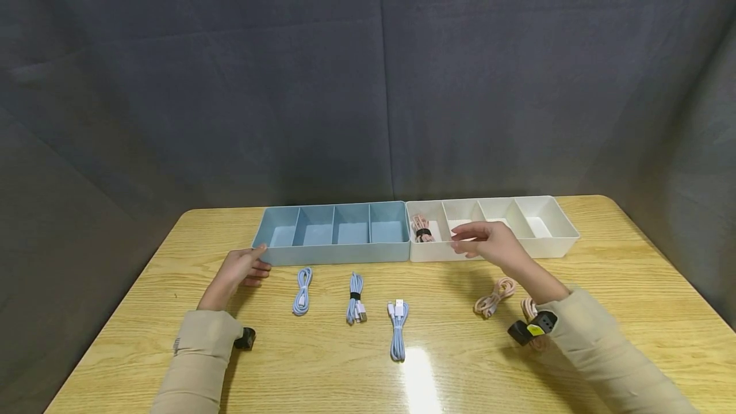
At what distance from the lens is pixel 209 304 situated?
409 millimetres

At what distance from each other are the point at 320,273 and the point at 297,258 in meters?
0.054

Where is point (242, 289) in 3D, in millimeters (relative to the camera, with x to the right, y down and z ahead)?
(-228, 166, 531)

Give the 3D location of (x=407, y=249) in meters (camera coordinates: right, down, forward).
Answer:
(0.077, 0.086, 0.535)

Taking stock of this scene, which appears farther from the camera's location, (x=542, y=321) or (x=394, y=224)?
(x=394, y=224)

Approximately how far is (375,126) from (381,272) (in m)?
0.299

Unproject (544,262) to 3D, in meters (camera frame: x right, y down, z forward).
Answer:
(0.328, 0.112, 0.531)

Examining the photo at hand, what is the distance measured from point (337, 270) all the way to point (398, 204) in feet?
0.638

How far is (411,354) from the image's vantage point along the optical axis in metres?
0.427

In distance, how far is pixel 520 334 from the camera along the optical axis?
1.219 feet

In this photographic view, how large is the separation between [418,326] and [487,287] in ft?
0.470

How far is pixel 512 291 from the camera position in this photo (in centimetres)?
48.3

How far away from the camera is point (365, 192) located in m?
0.656

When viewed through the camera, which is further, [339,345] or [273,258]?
[273,258]

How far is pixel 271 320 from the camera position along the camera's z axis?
479 millimetres

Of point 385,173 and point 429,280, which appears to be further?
point 385,173

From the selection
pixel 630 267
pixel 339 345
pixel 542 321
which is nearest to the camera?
pixel 542 321

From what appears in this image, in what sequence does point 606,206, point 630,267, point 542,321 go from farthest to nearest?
point 606,206 → point 630,267 → point 542,321

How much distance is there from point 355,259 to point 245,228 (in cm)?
27.3

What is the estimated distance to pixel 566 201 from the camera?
24.86 inches

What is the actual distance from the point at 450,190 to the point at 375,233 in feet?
0.650

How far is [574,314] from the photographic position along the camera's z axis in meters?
0.320

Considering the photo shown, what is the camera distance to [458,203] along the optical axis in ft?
1.951
